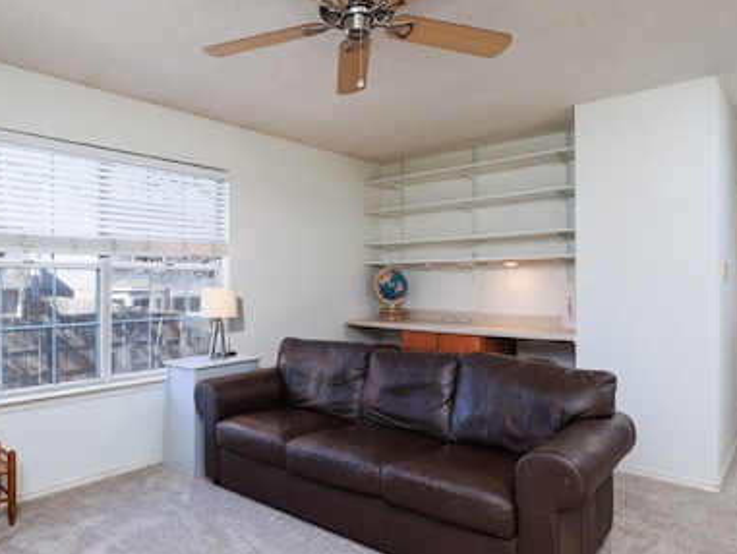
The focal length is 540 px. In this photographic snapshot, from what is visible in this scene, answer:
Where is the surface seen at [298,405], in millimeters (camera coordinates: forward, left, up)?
(3452, 461, -827)

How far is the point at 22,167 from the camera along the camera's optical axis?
117 inches

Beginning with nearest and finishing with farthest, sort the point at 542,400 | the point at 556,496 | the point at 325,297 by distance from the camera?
the point at 556,496, the point at 542,400, the point at 325,297

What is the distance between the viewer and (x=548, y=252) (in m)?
4.68

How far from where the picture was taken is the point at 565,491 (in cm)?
198

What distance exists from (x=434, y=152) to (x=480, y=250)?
1030 mm

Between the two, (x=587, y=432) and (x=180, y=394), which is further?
(x=180, y=394)

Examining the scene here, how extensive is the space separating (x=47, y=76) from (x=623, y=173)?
3623mm

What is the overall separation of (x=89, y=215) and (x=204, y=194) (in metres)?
0.89

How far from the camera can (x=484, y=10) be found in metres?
2.51

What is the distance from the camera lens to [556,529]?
2.02m

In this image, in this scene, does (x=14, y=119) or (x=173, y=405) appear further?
(x=173, y=405)

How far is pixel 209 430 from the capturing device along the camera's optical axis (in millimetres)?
3227

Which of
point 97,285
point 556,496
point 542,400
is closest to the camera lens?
point 556,496

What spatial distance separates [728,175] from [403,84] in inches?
87.7

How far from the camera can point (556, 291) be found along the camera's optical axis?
474cm

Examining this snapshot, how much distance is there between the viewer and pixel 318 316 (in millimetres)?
4909

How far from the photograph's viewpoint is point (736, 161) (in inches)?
167

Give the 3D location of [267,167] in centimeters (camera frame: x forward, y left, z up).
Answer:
(445, 85, 90)

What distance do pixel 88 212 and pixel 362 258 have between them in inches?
110

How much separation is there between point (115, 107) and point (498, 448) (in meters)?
3.05

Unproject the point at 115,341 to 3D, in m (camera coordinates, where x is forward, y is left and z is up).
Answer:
(3.47, 1.70, -0.43)

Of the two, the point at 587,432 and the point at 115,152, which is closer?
the point at 587,432
